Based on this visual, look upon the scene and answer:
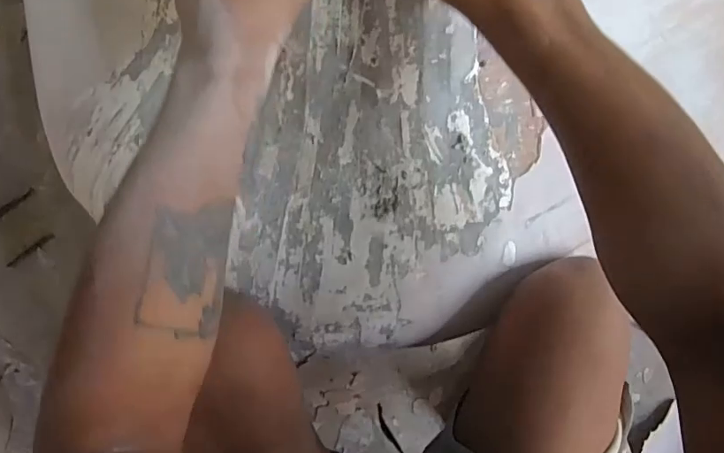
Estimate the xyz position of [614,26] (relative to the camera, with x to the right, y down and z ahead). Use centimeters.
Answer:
(23.9, -17.3, 44.2)

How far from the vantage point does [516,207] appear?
1.472 feet

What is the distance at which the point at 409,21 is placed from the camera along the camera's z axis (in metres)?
0.351

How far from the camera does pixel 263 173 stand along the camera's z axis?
432mm

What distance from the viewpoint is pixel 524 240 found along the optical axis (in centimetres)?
45.7

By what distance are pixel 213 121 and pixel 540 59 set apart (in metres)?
0.172

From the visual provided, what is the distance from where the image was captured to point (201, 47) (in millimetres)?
270

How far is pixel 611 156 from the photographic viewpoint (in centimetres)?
25.2

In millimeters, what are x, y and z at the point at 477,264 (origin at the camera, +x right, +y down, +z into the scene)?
(98, 34, 455)

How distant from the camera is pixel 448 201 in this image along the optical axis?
0.439 meters

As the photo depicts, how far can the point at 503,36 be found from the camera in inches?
10.41

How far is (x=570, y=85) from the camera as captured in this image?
252mm

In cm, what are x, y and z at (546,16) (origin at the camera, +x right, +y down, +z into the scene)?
(9.7, -10.3, 25.1)
